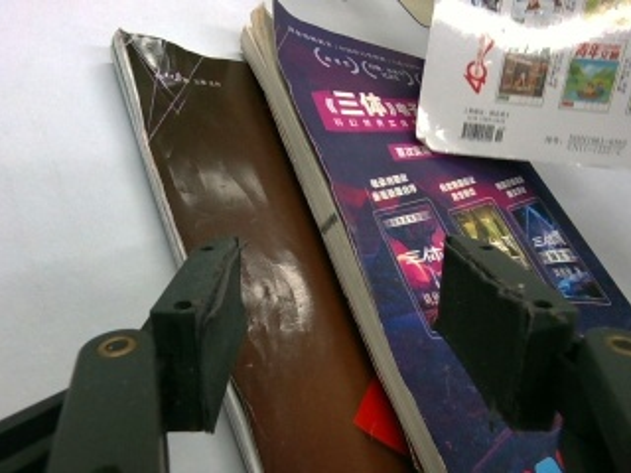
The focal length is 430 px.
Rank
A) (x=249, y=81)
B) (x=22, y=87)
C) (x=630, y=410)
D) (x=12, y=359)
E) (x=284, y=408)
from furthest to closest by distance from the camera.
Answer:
1. (x=249, y=81)
2. (x=22, y=87)
3. (x=284, y=408)
4. (x=12, y=359)
5. (x=630, y=410)

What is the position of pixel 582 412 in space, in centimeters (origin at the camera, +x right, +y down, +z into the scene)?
(4.0, 2.7, 6.5)

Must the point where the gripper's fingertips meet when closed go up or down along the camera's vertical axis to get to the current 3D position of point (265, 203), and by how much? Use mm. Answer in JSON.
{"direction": "up", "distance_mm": 21}

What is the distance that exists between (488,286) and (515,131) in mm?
179

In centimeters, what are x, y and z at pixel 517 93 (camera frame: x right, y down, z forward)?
(10.7, -7.6, 22.9)

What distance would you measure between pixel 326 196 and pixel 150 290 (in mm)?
78

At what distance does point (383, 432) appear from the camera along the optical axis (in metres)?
0.151

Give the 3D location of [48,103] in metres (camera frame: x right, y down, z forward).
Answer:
(-0.103, -0.051, 0.162)

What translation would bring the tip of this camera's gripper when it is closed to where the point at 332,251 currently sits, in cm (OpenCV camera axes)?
(-0.1, -0.2, 6.2)

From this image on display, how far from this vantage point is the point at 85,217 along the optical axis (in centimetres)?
14.6

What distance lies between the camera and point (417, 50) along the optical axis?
1.131 ft

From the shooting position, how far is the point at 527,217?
0.788 ft

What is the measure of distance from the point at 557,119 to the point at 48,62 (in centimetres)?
24.5

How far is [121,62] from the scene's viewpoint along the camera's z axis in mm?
175

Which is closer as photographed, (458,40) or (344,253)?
(344,253)

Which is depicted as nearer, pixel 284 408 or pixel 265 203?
pixel 284 408

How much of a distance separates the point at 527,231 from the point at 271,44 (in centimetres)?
16.5

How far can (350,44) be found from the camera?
0.250 metres

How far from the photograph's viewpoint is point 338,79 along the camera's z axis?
0.223 m

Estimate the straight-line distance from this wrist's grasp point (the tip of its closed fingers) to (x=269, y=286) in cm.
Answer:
5.4

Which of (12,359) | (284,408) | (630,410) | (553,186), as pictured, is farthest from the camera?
(553,186)

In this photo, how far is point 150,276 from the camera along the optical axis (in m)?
0.146

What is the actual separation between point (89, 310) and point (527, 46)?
23.8 cm

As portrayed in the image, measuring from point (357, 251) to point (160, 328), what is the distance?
0.345 ft

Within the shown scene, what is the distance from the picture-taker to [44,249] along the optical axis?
0.134 m

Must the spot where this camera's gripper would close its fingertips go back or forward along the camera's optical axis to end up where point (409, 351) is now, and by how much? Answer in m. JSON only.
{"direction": "forward", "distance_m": 0.037}

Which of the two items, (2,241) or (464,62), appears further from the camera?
(464,62)
